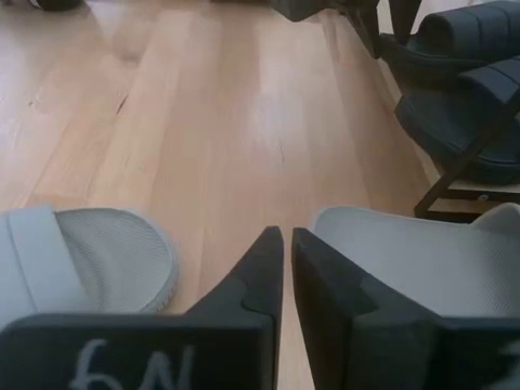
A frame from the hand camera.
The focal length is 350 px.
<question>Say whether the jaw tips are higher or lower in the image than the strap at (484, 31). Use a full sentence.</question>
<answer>The jaw tips are lower in the image.</answer>
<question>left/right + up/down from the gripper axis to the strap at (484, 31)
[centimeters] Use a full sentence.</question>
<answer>To line the gripper up with the strap at (484, 31) in its own frame, it should move 18.5 centimeters right and 7.9 centimeters up.</answer>
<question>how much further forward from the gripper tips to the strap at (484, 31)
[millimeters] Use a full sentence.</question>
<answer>The fingertips would draw even with the strap at (484, 31) after a forward move of 223 millimeters.</answer>
